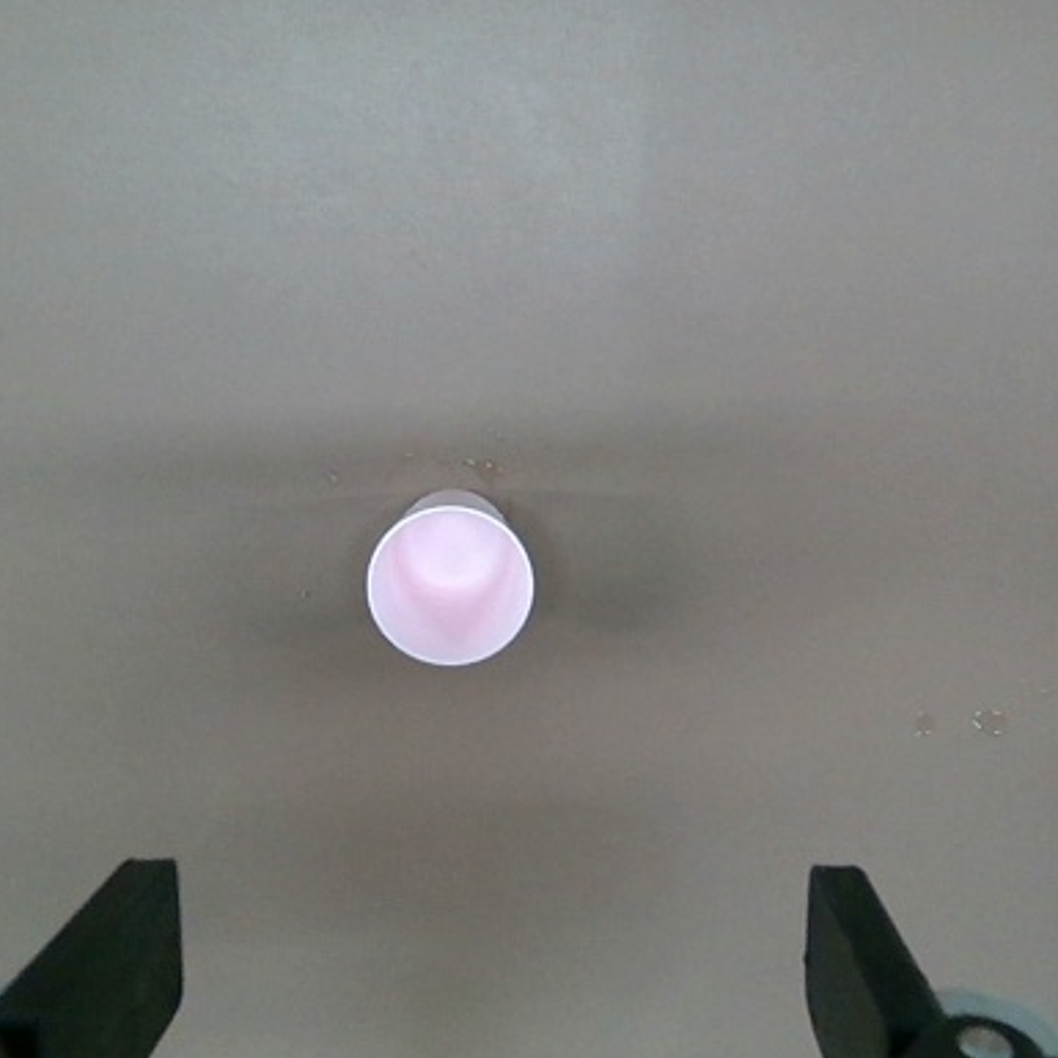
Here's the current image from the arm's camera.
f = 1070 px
**Question:** How wide does the pink cup measure?
1: 81 mm
2: 40 mm
**Answer:** 1

